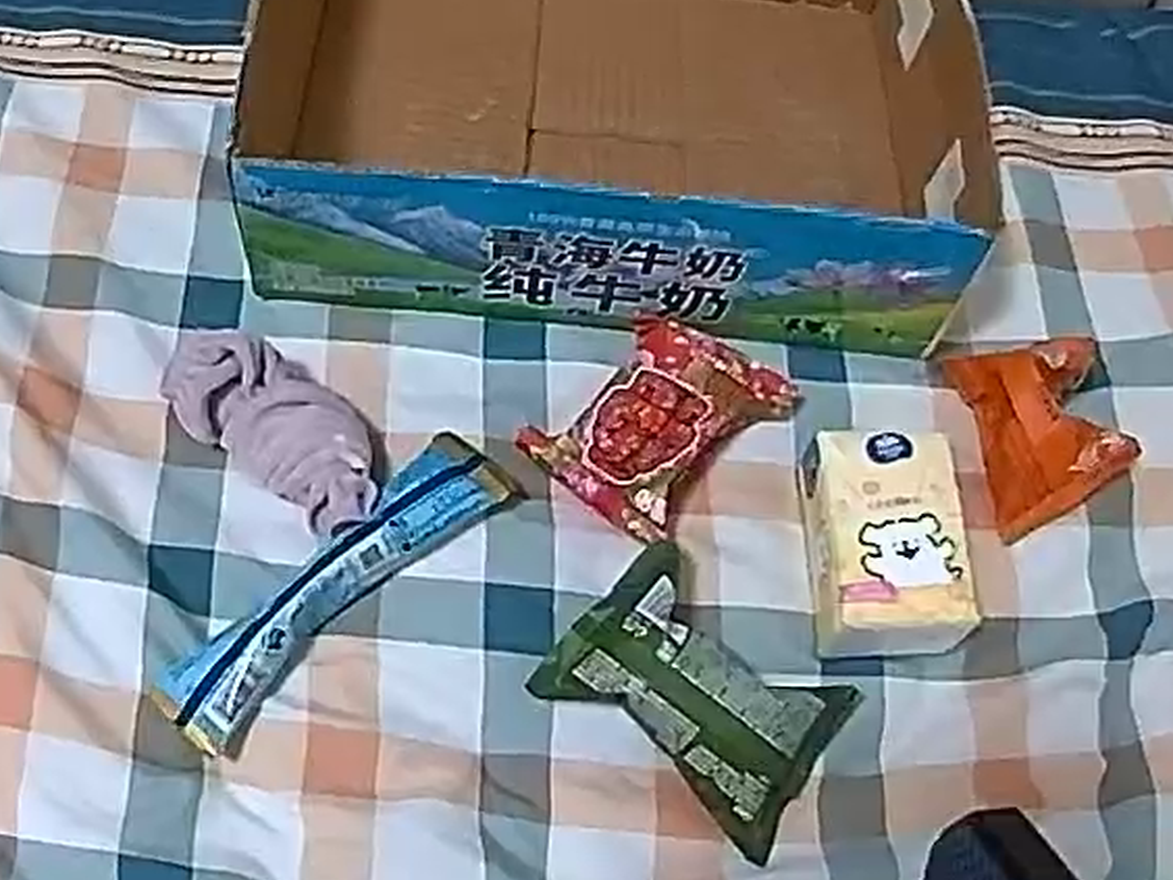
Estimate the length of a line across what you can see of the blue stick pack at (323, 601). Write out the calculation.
True span ≈ 17.1 cm
Edges: (180, 729), (489, 456)
Apparent span = √((489 - 180)² + (729 - 456)²) = 412 px
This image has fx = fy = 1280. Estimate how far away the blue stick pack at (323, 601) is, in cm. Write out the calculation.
Distance from the camera = focal length × true span / apparent span = 1280 × 17.1 / 412 = 53.1 cm
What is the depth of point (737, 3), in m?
0.685
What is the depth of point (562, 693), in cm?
50.3
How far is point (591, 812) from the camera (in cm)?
48.9
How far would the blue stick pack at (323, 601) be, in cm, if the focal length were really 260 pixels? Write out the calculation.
Distance from the camera = focal length × true span / apparent span = 260 × 17.1 / 412 = 10.8 cm
